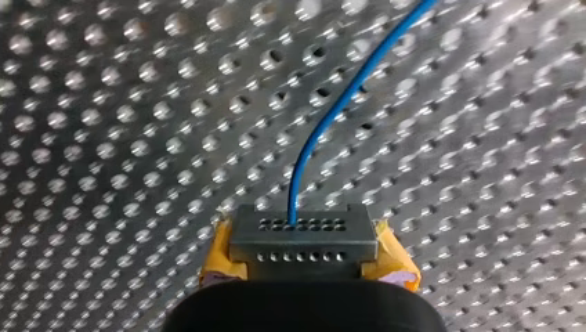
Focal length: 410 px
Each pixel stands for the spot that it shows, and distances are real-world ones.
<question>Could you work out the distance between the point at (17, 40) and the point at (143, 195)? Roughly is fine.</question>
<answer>about 0.10 m</answer>
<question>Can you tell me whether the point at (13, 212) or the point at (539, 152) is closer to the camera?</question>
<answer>the point at (539, 152)</answer>
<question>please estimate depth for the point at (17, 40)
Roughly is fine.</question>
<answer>about 0.20 m</answer>
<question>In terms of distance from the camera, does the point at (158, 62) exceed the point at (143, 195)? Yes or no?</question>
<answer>no</answer>
